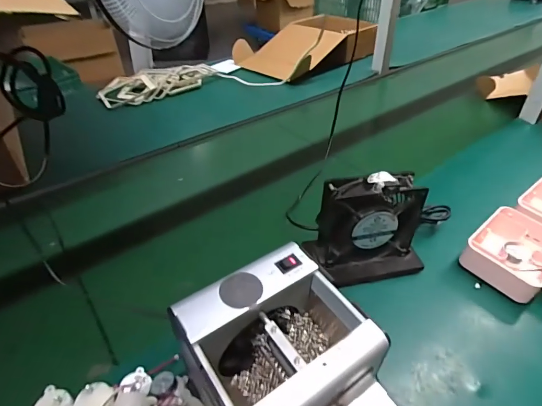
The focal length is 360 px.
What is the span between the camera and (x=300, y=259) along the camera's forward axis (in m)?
0.317

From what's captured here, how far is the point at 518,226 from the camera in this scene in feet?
1.674

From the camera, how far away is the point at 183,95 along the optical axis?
3.166 feet

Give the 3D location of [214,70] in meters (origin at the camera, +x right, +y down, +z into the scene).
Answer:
(-0.165, -0.391, 1.060)

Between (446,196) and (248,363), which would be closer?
(248,363)

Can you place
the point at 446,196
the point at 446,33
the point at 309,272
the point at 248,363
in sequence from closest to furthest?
the point at 309,272, the point at 248,363, the point at 446,196, the point at 446,33

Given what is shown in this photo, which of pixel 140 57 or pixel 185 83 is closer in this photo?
pixel 185 83

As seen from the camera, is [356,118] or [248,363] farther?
[356,118]

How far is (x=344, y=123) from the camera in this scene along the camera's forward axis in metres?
1.081

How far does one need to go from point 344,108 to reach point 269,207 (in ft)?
1.624

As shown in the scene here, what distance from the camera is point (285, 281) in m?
0.302

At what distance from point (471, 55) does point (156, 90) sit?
95.3cm

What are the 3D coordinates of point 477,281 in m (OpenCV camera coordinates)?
(0.280, 0.107, 0.470)

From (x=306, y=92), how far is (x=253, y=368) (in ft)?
2.579

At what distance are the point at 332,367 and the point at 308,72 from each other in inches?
36.83

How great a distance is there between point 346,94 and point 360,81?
0.056m

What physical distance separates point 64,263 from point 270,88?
65.9 cm

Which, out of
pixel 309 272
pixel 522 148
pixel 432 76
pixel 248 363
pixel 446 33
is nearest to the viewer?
pixel 309 272

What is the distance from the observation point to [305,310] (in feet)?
1.155

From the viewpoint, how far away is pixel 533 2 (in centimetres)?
180.0

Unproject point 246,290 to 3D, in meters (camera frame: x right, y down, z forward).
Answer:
(-0.019, 0.071, 0.292)

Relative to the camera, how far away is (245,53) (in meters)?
1.130

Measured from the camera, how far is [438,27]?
168.6 cm
